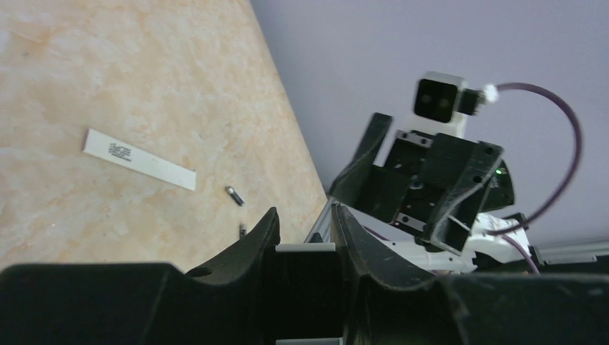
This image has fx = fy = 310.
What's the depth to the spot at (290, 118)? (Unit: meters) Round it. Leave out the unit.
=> 0.80
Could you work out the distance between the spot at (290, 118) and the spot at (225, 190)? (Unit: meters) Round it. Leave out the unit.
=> 0.35
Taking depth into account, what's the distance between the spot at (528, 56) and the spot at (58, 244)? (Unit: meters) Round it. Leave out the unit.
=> 0.87
